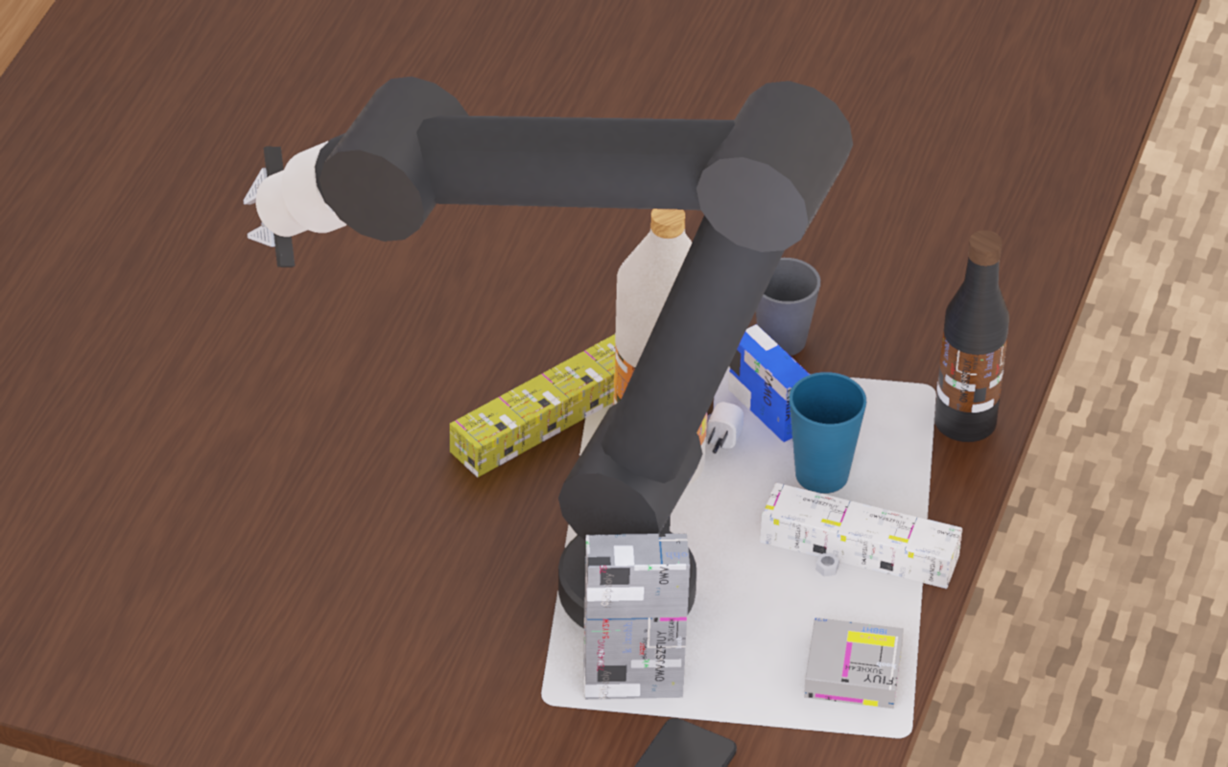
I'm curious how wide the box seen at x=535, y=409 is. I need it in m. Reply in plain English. My estimate is 0.06 m.
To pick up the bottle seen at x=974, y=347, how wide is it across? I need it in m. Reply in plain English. Best guess: 0.06 m.
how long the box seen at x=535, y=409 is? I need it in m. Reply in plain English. Best guess, 0.18 m.
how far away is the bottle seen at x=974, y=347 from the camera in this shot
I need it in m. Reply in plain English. Depth: 3.79 m.
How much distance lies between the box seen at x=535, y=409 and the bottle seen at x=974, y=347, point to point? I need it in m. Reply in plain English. Roughly 0.42 m.
